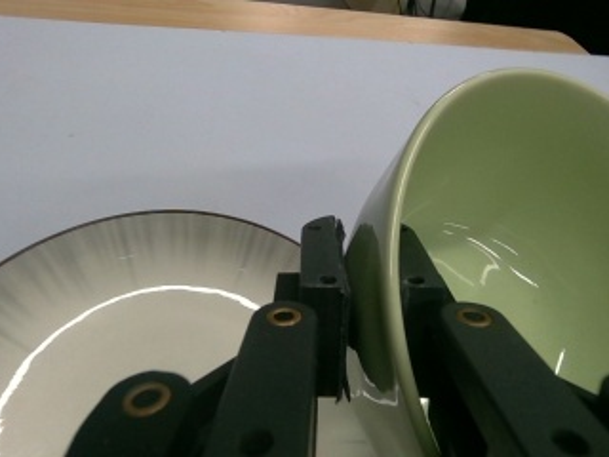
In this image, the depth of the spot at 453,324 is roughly 2.6 in.
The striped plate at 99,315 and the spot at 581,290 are 7.4 in apart.
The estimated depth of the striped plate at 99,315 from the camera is 7.0 in.
